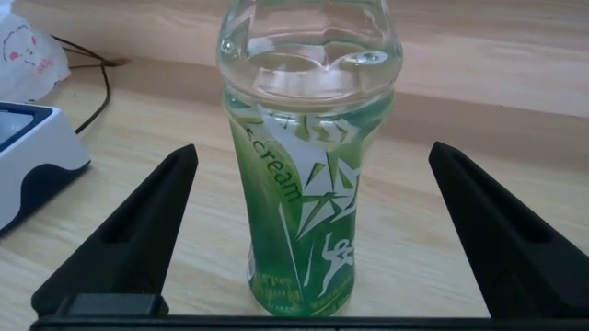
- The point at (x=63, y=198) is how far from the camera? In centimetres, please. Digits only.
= 30.4
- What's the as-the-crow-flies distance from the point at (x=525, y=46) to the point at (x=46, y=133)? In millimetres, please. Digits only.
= 536
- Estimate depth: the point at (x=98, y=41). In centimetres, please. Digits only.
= 62.9
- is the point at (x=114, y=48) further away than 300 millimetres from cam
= Yes
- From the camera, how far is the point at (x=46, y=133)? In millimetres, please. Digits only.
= 279
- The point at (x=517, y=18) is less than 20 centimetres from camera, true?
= No
